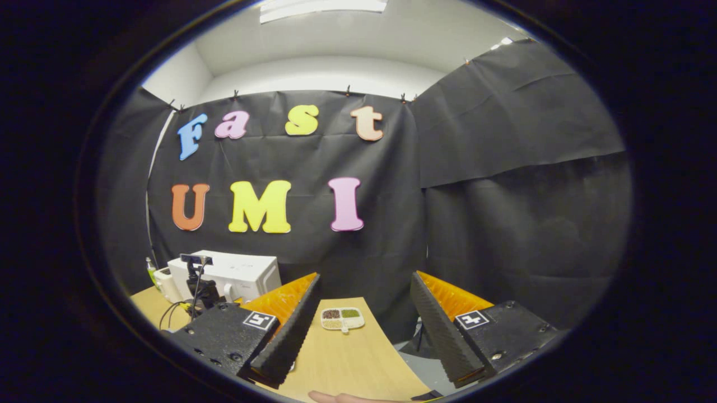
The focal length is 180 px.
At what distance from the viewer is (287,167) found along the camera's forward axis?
0.875 meters

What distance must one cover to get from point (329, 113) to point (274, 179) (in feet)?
1.811

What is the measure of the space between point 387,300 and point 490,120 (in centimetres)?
115.7

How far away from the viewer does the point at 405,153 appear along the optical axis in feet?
3.267

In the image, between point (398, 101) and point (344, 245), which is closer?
point (344, 245)

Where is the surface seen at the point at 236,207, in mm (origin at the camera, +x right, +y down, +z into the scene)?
(-635, 17, 779)

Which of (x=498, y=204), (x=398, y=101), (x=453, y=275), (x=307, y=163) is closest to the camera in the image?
(x=498, y=204)

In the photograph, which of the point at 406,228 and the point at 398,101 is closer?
the point at 406,228

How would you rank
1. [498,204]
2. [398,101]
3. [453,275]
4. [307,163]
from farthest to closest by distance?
[398,101]
[307,163]
[453,275]
[498,204]

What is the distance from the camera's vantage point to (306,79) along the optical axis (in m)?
0.933

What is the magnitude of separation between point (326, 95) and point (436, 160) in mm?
821

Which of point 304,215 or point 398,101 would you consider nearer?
point 304,215

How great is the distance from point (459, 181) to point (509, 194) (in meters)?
0.261

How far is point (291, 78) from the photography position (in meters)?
0.905

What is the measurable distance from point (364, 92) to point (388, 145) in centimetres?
52.8

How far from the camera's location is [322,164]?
35.80 inches

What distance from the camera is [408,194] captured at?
0.964 metres

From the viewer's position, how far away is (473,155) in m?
0.625

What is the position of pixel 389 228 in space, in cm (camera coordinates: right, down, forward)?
(16.2, 14.3, 93.9)

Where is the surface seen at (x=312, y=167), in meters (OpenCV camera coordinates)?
(-0.240, -0.226, 0.903)

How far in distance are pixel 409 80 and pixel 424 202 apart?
1.280m

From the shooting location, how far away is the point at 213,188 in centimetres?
74.6

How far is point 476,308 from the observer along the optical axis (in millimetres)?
74
